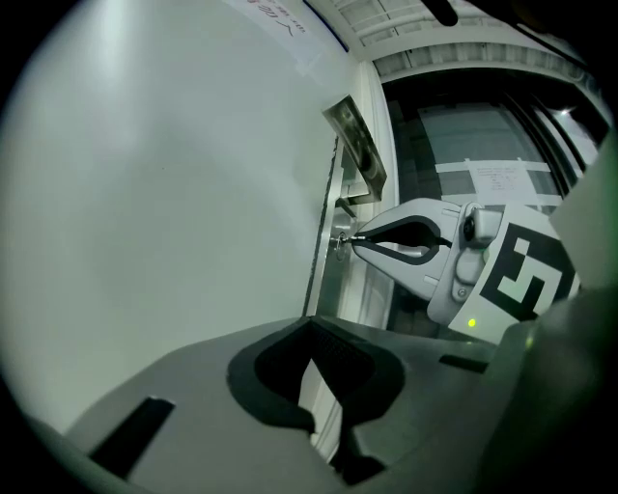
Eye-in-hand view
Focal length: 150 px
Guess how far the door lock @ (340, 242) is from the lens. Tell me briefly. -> 185 mm, roughly.
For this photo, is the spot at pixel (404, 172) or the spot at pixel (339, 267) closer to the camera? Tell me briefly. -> the spot at pixel (339, 267)
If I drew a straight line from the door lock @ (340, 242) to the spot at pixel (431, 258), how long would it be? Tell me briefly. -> Around 105 mm, point to point.
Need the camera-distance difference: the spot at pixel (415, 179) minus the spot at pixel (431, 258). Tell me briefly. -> The gap is 361 mm.
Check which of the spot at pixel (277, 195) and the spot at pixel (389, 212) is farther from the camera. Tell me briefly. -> the spot at pixel (389, 212)
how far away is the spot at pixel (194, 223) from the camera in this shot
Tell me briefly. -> Its depth is about 76 mm.
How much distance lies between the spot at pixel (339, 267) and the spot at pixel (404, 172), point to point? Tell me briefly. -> They're about 564 mm apart.
